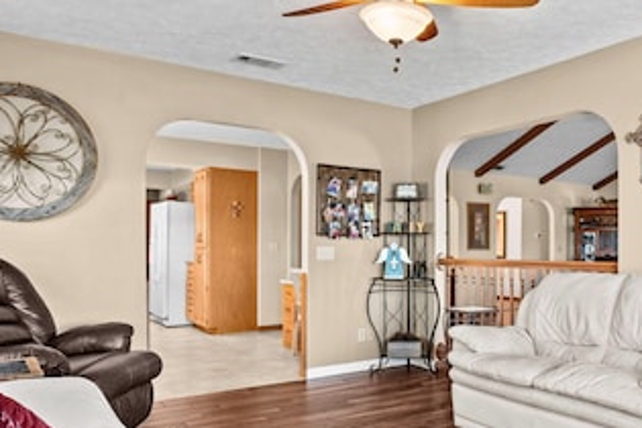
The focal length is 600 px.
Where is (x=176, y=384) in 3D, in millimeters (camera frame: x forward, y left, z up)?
(5419, 1188, -1469)

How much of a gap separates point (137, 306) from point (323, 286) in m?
1.58

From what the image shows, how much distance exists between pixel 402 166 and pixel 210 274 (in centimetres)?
348

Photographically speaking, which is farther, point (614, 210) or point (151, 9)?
point (614, 210)

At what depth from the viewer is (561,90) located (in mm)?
4441

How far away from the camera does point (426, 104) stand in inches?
236

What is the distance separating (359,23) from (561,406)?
262cm

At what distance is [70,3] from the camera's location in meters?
3.93

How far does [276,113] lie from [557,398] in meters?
3.55

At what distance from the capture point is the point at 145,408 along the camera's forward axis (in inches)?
151

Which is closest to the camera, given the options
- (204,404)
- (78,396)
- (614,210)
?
(78,396)

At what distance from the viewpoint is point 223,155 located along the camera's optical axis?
8661 millimetres

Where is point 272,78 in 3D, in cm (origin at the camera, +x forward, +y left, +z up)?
(533, 37, 115)

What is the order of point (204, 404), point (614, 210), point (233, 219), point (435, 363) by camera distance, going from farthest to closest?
1. point (614, 210)
2. point (233, 219)
3. point (435, 363)
4. point (204, 404)

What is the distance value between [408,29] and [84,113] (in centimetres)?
290

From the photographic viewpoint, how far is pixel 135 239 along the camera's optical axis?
4.87 metres

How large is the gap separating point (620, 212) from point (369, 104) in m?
2.81

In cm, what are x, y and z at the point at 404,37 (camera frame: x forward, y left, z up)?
(271, -39, 79)

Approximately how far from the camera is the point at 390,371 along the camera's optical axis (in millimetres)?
5573

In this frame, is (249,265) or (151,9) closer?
(151,9)

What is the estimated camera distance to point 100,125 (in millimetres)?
4771

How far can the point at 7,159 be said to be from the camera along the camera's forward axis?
4.49 meters

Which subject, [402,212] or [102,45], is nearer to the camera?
[102,45]
